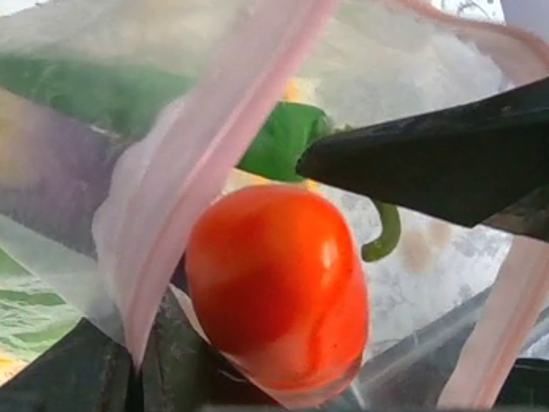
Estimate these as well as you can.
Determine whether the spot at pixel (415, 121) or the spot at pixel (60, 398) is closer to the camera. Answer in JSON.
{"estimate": "spot at pixel (60, 398)"}

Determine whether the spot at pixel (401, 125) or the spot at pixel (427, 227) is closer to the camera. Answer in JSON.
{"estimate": "spot at pixel (401, 125)"}

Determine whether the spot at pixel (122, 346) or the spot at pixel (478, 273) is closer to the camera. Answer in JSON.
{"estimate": "spot at pixel (122, 346)"}

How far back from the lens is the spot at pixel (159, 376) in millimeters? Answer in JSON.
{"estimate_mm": 88}

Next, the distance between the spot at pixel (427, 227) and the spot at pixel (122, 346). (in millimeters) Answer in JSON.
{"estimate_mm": 565}

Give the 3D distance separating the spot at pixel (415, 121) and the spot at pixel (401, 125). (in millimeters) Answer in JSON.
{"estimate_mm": 3}

